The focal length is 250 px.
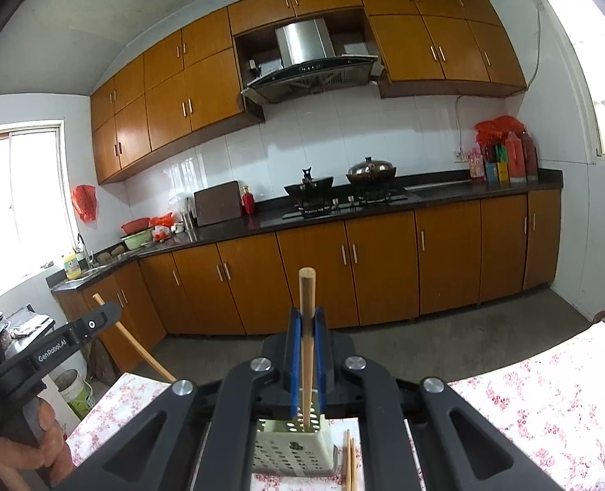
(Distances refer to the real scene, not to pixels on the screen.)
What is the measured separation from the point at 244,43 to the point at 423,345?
2.32 m

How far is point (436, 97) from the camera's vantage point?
4.828 ft

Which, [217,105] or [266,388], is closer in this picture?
[266,388]

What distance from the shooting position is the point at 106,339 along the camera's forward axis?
1.19 m

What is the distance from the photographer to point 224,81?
4.430 ft

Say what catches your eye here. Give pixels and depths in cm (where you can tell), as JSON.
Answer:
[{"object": "red floral cloth", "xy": [555, 420]}, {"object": "holder", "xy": [294, 455], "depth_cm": 21.2}]

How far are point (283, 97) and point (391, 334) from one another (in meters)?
1.75

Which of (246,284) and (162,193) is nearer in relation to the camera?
(246,284)

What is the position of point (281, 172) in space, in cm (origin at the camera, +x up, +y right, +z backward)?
(55.0, -15.8, -184.4)

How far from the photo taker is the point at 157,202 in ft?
6.93

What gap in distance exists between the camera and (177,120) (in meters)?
1.47

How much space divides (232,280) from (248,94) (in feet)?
3.89

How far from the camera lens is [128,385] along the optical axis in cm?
44.6

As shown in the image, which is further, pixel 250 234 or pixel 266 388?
pixel 250 234

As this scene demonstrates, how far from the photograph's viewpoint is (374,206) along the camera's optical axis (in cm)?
128.5

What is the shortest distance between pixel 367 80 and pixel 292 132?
0.68m

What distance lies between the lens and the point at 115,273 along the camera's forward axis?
4.570ft

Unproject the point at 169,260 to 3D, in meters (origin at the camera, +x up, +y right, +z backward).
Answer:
(-0.095, -0.908, -1.559)
